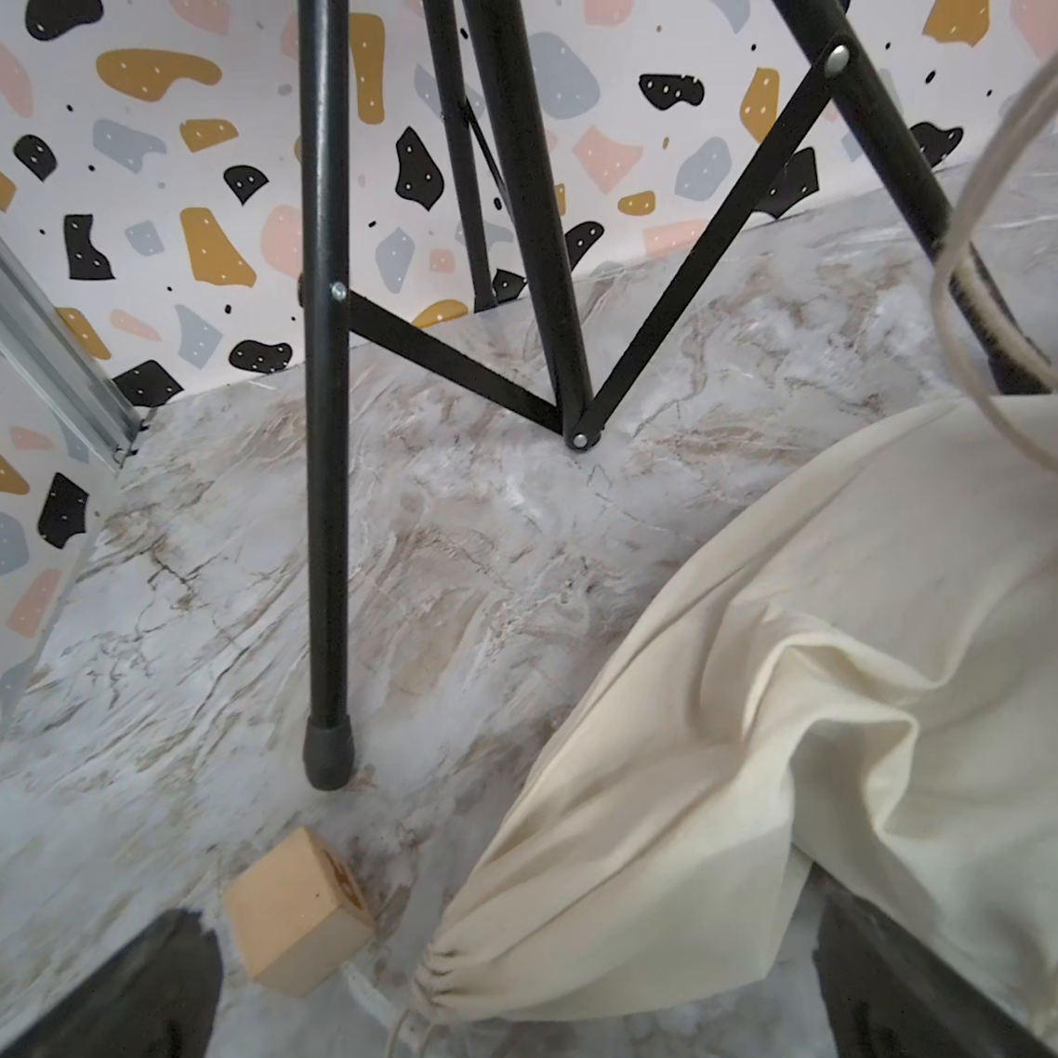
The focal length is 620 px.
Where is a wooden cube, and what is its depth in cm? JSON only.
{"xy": [297, 923], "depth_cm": 17.5}
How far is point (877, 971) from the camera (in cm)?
7.9
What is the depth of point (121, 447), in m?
0.47
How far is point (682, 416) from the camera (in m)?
0.31
